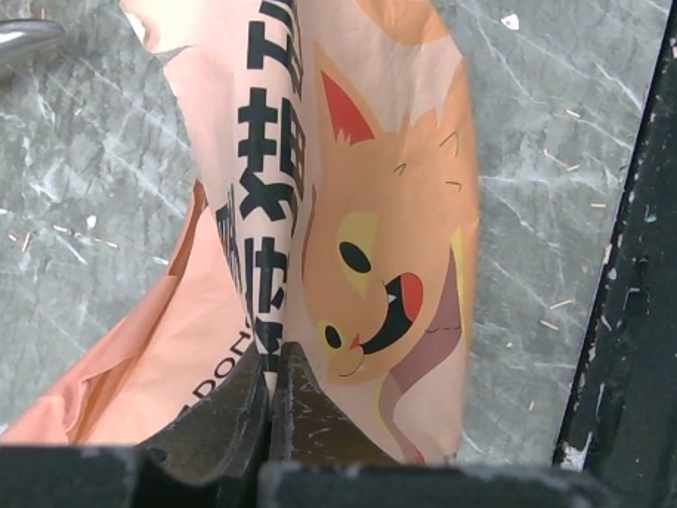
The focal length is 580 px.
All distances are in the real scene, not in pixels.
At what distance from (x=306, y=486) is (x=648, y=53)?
12.83 inches

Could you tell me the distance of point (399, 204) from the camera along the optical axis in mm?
186

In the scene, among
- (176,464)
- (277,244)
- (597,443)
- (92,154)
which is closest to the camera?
(176,464)

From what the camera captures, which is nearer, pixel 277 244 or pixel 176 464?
pixel 176 464

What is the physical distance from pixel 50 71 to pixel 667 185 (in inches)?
13.12

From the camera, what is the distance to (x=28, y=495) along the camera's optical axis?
31 millimetres

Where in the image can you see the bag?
[351,192]

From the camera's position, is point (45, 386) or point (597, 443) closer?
point (597, 443)

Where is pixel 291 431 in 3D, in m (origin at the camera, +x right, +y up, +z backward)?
(-0.007, -0.027, -0.085)

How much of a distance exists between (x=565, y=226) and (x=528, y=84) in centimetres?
7.5

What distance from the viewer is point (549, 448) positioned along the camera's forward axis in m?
0.259

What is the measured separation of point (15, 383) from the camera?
0.289 metres

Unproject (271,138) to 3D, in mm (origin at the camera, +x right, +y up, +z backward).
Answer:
(-14, 24, -123)

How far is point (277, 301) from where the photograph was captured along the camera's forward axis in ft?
0.400

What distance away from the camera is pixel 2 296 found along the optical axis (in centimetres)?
30.1

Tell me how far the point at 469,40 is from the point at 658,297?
157 mm

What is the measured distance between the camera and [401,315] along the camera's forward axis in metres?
0.184

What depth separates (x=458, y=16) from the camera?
0.312m
